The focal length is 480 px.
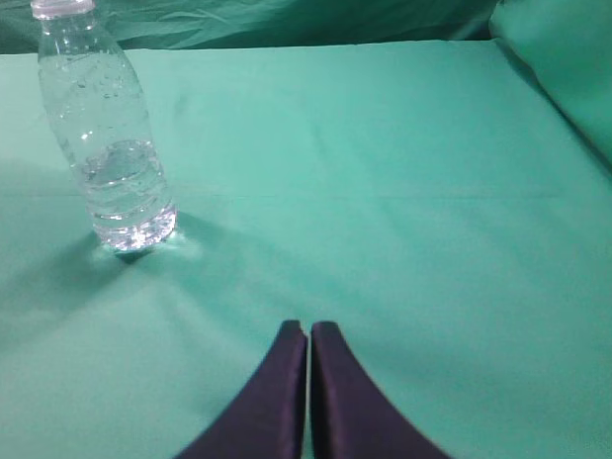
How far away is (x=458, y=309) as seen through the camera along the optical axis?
28.2 cm

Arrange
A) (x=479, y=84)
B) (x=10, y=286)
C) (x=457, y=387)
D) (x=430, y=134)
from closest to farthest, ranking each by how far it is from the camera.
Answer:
(x=457, y=387) < (x=10, y=286) < (x=430, y=134) < (x=479, y=84)

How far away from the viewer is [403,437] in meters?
0.072

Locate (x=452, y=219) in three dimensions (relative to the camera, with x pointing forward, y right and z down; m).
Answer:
(0.343, 0.103, -0.007)

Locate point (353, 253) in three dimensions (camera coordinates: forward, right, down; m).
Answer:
(0.324, 0.032, 0.016)

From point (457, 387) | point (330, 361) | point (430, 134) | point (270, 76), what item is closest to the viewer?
point (330, 361)

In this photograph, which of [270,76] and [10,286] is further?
[270,76]

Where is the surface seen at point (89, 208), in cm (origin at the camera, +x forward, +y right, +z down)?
(31.3, -13.9, -1.4)

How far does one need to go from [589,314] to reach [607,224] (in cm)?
8.7

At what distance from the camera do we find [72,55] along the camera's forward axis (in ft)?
0.836

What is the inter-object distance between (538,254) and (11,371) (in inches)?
12.56

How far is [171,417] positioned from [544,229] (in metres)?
0.258

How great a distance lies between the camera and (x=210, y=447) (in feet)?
0.225

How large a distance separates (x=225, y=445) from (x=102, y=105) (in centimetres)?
24.9

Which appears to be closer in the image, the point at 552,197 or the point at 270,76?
the point at 552,197

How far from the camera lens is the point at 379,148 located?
423 millimetres

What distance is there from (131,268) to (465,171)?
26.1 cm

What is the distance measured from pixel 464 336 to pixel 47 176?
36.2cm

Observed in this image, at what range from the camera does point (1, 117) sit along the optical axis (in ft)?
1.703

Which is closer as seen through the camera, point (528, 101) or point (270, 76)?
point (528, 101)

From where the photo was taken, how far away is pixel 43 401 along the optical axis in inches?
10.20

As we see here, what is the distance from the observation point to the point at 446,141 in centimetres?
42.2

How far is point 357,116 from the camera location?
47.2 cm
